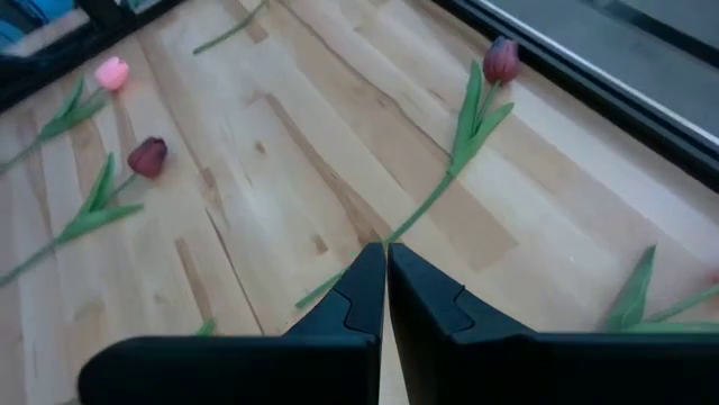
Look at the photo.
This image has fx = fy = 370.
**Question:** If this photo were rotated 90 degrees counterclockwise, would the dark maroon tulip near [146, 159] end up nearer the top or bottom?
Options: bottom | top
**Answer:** bottom

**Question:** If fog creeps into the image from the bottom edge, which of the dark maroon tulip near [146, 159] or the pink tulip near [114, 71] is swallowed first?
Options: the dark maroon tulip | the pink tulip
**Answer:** the dark maroon tulip

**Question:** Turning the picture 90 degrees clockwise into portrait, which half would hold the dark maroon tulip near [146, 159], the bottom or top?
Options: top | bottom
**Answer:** top

